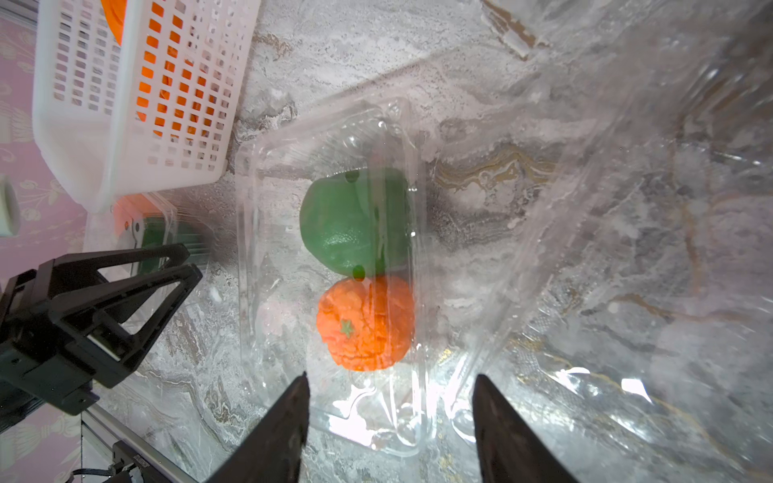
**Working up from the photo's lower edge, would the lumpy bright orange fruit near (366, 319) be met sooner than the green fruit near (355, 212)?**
Yes.

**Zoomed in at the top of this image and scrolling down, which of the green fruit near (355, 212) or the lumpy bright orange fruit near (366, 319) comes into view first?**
The green fruit.

